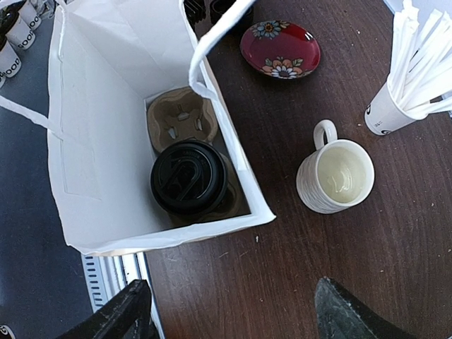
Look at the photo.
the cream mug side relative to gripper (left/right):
Right.
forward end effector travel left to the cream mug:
11 inches.
